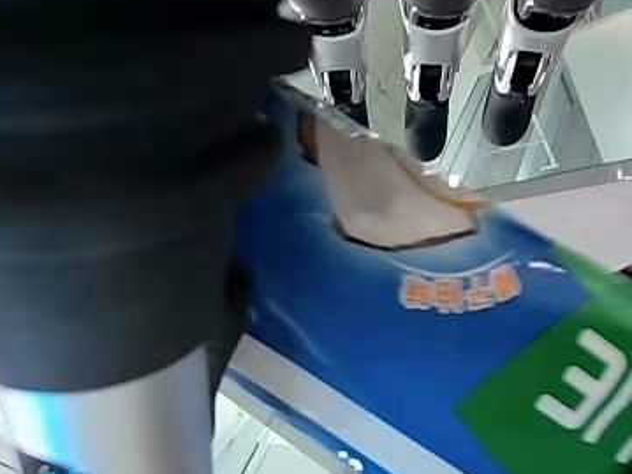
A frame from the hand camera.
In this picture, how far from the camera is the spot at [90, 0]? Around 0.056 m.
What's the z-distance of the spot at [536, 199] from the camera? Maybe 0.699 m.
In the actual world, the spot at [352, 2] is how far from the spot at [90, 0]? Roughly 0.078 m.
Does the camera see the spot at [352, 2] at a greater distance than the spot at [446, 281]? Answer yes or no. No
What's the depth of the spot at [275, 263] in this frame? I'd say 0.146 m.
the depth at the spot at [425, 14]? Somewhere near 0.130 m.
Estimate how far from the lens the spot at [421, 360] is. Looks like 0.143 m.
